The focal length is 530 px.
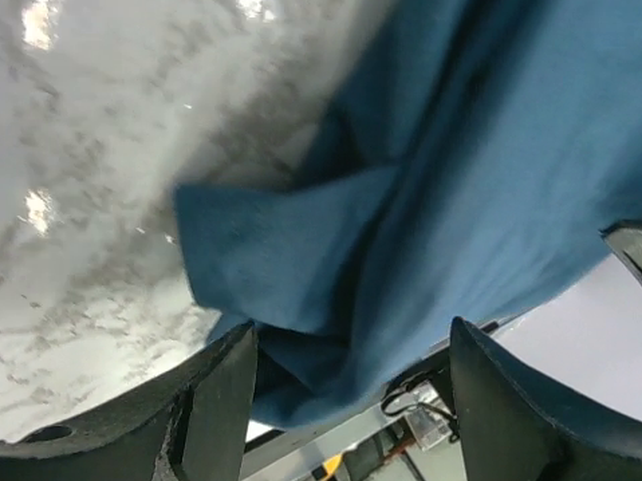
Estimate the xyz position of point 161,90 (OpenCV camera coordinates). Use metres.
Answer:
(-0.027, -0.026, 0.094)

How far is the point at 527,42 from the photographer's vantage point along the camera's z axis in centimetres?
10.0

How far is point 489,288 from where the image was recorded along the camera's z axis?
0.199 m

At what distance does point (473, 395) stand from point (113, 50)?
97mm

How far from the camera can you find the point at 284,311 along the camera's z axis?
5.69 inches

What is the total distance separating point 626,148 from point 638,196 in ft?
0.213

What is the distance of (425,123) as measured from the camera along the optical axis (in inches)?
4.46

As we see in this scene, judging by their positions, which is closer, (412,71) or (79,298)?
(412,71)

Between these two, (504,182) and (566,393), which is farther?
(504,182)

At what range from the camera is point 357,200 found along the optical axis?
0.124 meters

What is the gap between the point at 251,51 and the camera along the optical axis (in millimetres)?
98

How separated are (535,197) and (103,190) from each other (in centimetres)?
12.3

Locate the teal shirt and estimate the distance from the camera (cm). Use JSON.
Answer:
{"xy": [523, 117], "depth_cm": 11.7}

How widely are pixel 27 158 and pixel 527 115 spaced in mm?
101

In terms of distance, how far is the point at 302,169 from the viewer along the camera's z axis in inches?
5.42

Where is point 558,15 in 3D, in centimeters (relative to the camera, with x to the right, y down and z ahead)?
(4.6, -4.3, 10.0)

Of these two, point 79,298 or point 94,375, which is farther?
point 94,375

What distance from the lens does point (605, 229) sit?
239mm
